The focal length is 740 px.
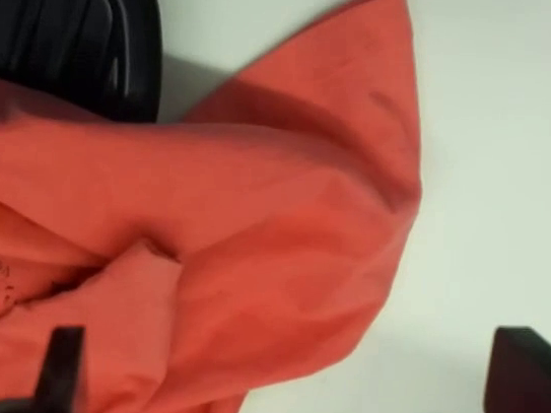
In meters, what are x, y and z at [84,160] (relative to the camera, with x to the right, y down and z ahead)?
(-0.069, -0.017, 0.265)

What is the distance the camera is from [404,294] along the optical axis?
0.364 metres

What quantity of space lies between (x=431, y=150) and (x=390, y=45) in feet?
0.177

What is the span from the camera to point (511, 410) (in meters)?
0.158

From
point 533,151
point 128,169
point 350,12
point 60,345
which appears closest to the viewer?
point 60,345

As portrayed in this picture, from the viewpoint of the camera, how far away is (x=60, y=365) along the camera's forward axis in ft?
0.425

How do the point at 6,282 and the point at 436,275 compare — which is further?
the point at 436,275

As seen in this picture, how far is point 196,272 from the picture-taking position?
0.307 metres

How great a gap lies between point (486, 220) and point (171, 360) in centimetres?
15.6

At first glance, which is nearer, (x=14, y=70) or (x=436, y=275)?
(x=14, y=70)

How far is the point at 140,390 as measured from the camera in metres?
0.300

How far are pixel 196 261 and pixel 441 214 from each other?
11.8 cm

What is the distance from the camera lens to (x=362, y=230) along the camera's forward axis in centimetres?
31.1

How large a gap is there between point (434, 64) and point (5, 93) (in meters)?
0.176

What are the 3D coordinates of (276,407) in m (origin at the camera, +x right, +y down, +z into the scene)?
(0.000, 0.100, 0.372)

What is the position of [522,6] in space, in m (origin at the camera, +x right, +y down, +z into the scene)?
(0.096, -0.079, 0.330)

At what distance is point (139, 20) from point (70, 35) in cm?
3.5

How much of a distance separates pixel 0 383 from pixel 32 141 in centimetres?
11.0

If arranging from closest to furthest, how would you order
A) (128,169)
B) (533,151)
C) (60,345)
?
1. (60,345)
2. (128,169)
3. (533,151)

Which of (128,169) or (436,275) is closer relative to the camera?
(128,169)

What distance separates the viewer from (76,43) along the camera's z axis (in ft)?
0.970

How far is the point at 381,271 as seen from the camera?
0.331m

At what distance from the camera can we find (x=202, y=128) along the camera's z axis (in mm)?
281
